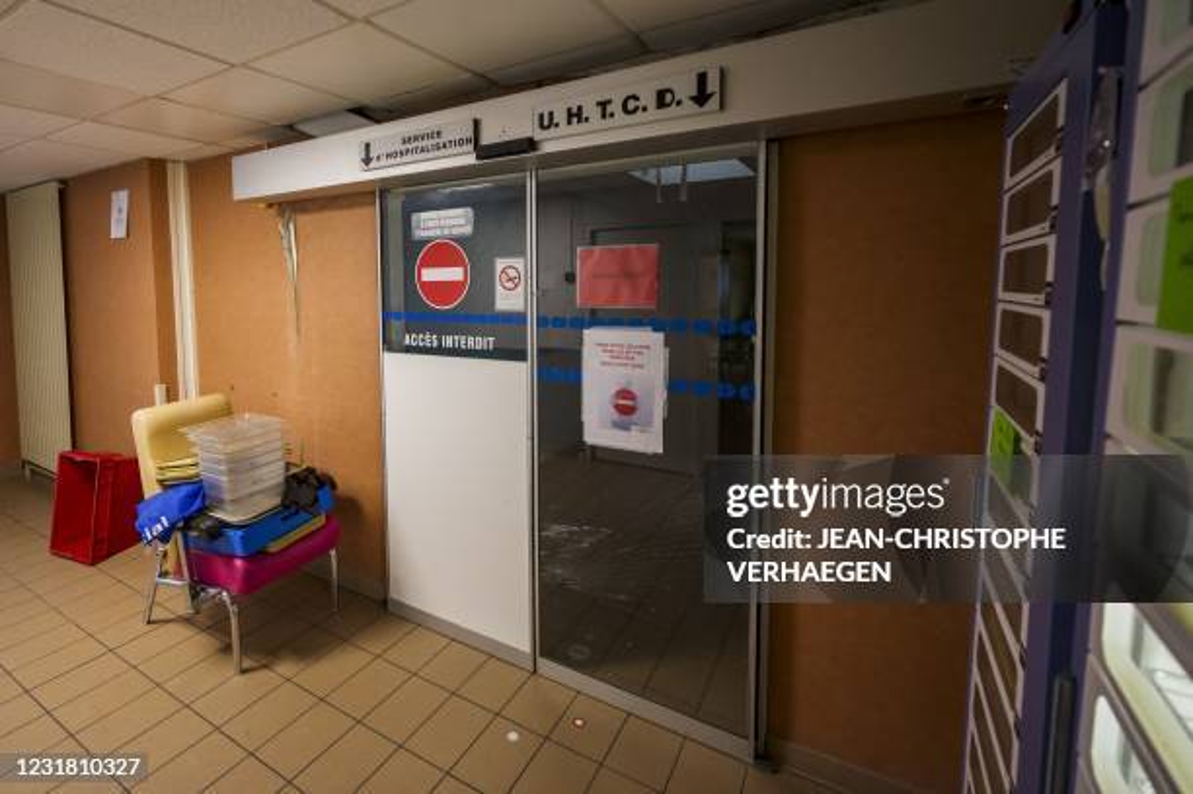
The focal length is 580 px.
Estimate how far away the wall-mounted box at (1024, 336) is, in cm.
125.4
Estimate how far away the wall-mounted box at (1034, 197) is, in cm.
124.8
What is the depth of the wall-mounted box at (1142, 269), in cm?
74.7
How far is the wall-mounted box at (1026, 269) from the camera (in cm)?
124.2
